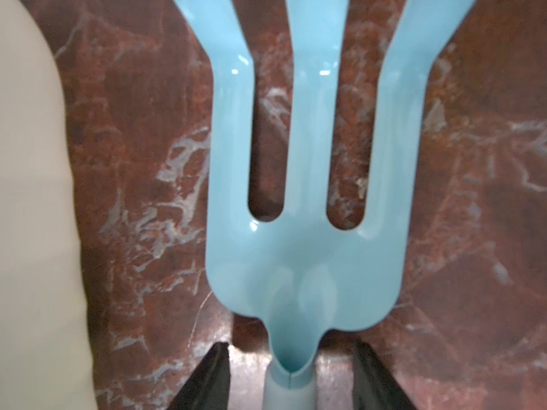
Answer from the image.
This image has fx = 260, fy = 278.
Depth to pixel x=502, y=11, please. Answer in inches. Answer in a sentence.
The range from the camera to pixel x=502, y=11 is 2.8 in.

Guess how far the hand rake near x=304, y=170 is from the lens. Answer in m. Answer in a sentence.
The estimated depth of the hand rake near x=304, y=170 from the camera is 0.084 m.

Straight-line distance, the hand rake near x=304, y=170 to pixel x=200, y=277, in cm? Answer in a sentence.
A string stretched from the hand rake near x=304, y=170 to pixel x=200, y=277 would measure 5.6 cm.

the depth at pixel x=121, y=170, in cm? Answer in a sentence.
Pixel x=121, y=170 has a depth from the camera of 10.2 cm.

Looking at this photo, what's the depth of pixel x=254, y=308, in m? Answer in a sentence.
The camera sees pixel x=254, y=308 at a depth of 0.088 m.

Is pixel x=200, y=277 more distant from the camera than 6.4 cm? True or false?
true

